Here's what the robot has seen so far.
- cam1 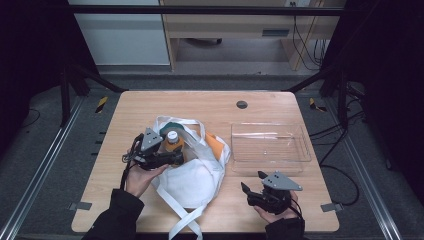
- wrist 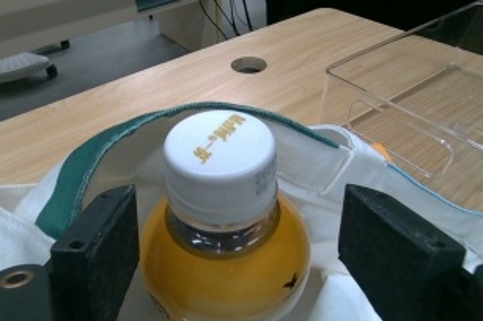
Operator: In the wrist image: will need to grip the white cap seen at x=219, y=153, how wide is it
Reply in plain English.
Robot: In reality, the white cap seen at x=219, y=153 is 0.028 meters wide.
